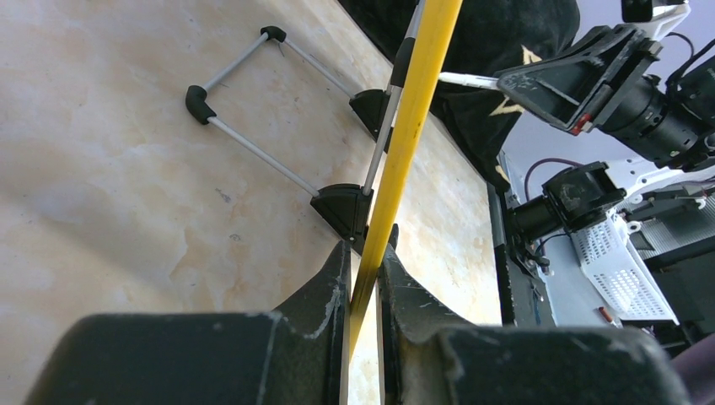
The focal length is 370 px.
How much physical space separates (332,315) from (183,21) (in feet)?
0.839

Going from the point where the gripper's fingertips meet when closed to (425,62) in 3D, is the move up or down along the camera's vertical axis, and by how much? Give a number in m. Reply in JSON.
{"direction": "up", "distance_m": 0.048}

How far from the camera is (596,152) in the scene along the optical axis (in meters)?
0.818

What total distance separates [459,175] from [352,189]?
33.8cm

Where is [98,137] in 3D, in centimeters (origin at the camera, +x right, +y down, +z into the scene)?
(-12.3, -3.0, 16.8)

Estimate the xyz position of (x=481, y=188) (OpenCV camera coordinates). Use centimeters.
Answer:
(19.4, -2.3, 59.6)

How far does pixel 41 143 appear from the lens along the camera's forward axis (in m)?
0.149

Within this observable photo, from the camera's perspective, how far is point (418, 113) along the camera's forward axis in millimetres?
83

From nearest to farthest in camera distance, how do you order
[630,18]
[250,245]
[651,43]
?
[250,245], [651,43], [630,18]

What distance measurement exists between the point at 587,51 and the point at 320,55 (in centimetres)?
25.7

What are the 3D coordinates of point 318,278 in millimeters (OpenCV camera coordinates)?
(-13, 22, 104)

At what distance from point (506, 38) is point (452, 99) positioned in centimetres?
11.4

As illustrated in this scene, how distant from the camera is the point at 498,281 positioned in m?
0.474

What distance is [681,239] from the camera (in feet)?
15.475

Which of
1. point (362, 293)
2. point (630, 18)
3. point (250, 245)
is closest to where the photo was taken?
point (362, 293)

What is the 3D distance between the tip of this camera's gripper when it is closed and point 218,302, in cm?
7.8

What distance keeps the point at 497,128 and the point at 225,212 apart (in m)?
0.502

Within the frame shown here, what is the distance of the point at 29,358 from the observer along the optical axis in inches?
4.60

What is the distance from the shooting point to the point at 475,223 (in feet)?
1.622

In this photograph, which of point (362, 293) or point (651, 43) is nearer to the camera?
point (362, 293)

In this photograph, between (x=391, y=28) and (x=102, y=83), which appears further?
(x=391, y=28)

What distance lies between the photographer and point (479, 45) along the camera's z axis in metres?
0.529

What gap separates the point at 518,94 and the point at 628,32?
0.099 m

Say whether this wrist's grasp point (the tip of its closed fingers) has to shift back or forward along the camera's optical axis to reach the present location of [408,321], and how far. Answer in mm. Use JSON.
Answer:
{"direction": "back", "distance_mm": 77}

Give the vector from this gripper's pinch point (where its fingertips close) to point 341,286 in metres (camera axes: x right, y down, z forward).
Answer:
(-0.006, 0.005, -0.046)

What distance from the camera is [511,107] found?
0.572m

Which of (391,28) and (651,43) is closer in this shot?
(651,43)
